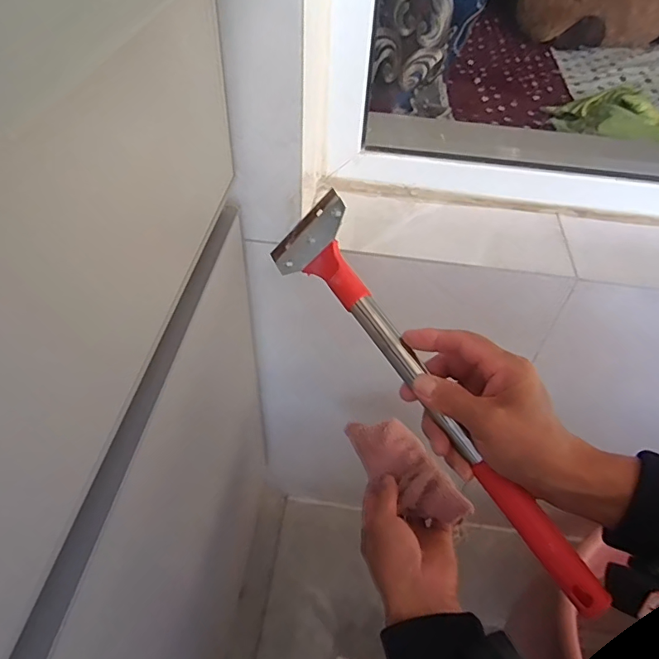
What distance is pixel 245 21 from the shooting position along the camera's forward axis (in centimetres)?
34.1

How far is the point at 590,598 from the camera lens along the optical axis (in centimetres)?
34.0

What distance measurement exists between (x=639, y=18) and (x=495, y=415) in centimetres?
123.5

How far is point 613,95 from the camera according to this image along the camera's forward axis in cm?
76.8

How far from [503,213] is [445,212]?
0.062 m

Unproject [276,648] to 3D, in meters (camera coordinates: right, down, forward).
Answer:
(-0.078, 0.465, 0.719)

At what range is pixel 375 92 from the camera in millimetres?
712

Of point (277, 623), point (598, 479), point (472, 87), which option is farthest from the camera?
point (472, 87)

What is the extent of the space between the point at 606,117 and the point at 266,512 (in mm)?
847

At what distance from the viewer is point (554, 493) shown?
1.140 feet

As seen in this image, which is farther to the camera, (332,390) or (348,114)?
(332,390)

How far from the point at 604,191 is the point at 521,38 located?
84.4 centimetres

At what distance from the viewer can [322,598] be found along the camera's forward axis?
2.478 ft

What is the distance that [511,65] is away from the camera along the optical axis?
1.028 metres

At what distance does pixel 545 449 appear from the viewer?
0.338m

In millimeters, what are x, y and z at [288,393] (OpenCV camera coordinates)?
(-54, 85, 653)

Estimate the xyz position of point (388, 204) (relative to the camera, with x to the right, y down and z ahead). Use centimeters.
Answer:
(6.3, -13.2, 52.4)

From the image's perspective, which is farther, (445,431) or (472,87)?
(472,87)

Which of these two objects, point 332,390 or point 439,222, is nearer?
point 439,222

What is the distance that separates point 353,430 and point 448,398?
204mm

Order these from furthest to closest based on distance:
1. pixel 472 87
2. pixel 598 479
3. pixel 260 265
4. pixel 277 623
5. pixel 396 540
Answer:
pixel 472 87
pixel 277 623
pixel 260 265
pixel 396 540
pixel 598 479

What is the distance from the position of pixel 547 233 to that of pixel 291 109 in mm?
289

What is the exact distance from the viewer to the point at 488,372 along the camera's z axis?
0.363 meters
